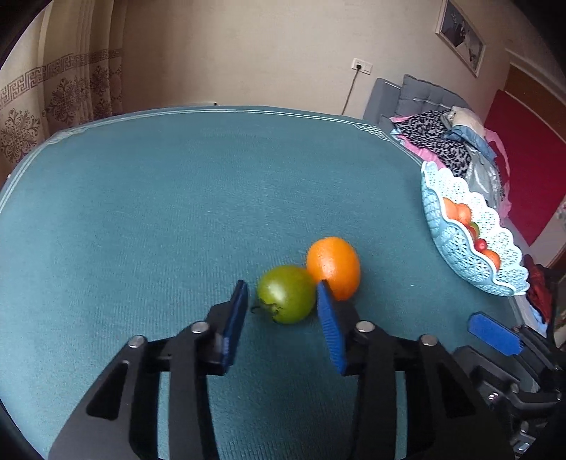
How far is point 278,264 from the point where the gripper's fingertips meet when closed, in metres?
0.030

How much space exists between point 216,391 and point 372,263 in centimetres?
15.7

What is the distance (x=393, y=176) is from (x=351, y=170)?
8.2 centimetres

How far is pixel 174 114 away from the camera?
1.005 feet

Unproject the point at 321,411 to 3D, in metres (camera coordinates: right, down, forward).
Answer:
(0.024, 0.106, 0.095)

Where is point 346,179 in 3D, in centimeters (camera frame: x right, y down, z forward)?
(8.2, -6.6, 26.0)

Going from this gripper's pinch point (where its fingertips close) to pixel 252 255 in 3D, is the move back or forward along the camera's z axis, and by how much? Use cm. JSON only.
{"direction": "forward", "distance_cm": 2.7}

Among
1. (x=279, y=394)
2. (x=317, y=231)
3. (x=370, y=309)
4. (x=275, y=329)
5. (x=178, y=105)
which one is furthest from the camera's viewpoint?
(x=178, y=105)

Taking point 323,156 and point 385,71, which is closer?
point 323,156

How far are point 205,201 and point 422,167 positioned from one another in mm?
243

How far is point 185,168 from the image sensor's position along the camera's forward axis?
0.207 m

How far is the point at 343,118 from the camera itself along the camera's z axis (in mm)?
448

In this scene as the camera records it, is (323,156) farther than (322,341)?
Yes

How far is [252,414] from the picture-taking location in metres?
0.088

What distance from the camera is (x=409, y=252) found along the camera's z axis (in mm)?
198

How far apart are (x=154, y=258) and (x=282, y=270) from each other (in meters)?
0.092

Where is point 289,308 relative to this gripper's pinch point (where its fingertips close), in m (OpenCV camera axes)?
(0.005, 0.006, -0.018)

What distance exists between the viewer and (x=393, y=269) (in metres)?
0.179

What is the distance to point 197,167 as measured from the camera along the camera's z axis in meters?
0.212

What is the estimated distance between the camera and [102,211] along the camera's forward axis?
0.146m

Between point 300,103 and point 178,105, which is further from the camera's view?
point 300,103

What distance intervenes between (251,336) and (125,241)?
117 millimetres

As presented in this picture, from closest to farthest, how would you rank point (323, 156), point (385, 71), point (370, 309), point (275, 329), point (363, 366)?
point (363, 366) → point (275, 329) → point (370, 309) → point (323, 156) → point (385, 71)

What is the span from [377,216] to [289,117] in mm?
268

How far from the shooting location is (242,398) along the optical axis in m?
0.093

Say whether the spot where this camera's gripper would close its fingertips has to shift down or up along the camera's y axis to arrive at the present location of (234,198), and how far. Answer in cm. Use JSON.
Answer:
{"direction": "up", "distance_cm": 6.6}

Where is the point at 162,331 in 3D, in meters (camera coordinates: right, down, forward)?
(-0.070, 0.059, 0.107)
